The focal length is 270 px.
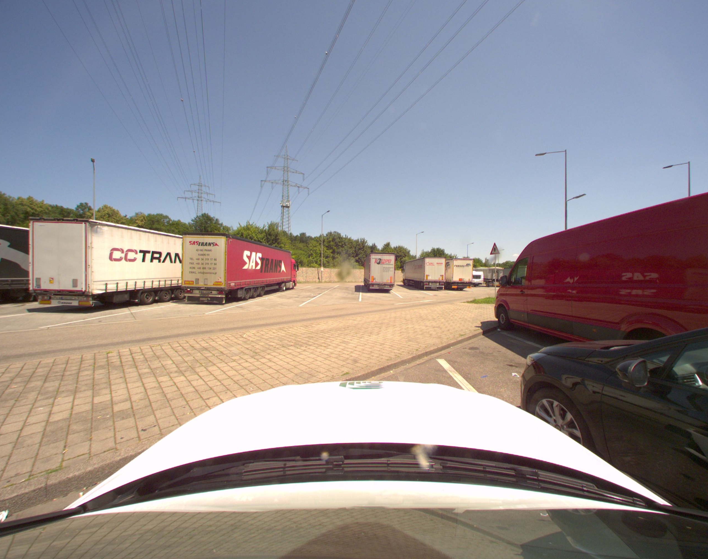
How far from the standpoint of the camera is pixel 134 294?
14.2m

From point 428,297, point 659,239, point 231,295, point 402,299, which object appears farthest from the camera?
point 428,297

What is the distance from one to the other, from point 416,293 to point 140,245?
21.9m

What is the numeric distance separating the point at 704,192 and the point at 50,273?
1913cm

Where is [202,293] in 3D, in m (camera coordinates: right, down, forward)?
(-8.69, 0.78, 15.54)

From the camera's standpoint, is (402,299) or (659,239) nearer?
(659,239)

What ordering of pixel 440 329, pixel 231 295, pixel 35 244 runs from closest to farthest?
pixel 440 329, pixel 35 244, pixel 231 295

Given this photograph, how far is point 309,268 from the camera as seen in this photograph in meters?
47.6

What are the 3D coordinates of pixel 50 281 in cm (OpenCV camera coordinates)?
(-1301, 7, 1169)

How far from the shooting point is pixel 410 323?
8526mm

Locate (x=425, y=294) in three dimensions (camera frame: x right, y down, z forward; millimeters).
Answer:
(7097, 1441, 26394)

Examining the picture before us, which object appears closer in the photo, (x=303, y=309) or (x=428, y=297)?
(x=303, y=309)

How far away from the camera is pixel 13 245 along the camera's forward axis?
14.1m

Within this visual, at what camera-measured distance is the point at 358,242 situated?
61.7 metres

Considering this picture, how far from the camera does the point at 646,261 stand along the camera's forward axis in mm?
3697

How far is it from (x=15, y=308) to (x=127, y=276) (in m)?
5.46

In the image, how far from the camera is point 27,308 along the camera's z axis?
13.1 metres

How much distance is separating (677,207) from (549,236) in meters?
2.59

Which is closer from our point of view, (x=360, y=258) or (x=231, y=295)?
(x=231, y=295)

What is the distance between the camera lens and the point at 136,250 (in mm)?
13916

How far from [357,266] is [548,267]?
52.4 m

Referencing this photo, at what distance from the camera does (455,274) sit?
32.7m

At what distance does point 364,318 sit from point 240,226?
40645mm
